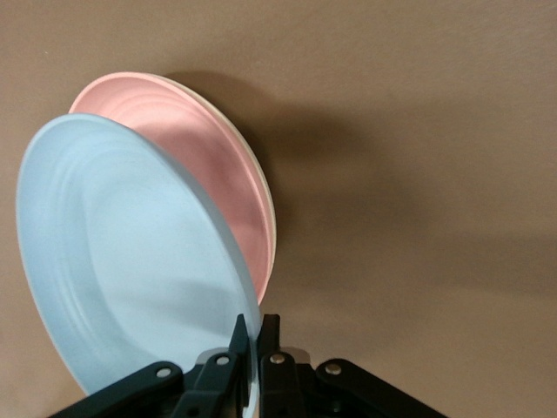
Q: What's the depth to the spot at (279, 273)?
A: Roughly 24.3 centimetres.
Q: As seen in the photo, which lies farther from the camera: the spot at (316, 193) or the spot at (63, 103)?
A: The spot at (63, 103) is further away.
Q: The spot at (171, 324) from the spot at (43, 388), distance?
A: About 39.8 centimetres, straight-line.
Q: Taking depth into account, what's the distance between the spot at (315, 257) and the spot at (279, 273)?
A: That's roughly 3.1 centimetres.
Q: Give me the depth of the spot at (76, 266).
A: 23.5 centimetres, roughly.
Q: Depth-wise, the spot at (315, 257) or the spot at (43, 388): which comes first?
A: The spot at (315, 257) is the nearer one.
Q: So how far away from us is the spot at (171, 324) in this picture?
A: 22.0 centimetres.
